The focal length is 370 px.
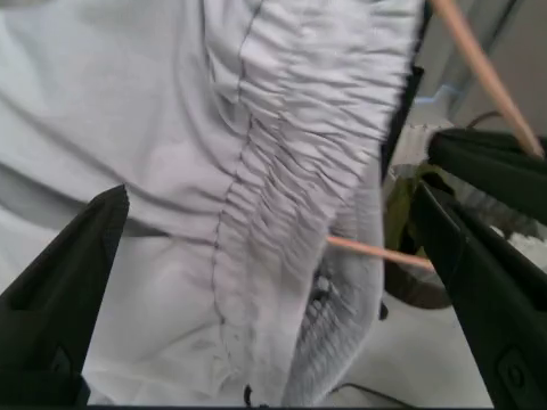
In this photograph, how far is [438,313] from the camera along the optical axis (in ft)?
3.86

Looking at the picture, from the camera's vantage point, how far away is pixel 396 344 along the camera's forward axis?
1.12 metres

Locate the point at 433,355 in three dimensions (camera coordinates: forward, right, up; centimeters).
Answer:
(110.5, 45.8, -43.5)

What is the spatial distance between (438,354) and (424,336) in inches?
2.28

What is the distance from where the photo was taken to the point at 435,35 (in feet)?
4.94

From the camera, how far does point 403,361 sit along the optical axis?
3.581 ft

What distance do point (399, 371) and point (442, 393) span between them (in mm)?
119

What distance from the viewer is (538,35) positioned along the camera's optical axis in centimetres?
135.9

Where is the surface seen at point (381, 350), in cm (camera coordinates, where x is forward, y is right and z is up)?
(110.5, 31.0, -42.3)

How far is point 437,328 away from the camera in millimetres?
1152

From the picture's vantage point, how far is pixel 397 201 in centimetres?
84.0

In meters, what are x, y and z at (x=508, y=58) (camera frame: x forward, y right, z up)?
(1.462, 0.876, 0.549)

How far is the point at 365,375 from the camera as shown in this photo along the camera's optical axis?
41.87 inches

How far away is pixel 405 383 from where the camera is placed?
105.7 cm
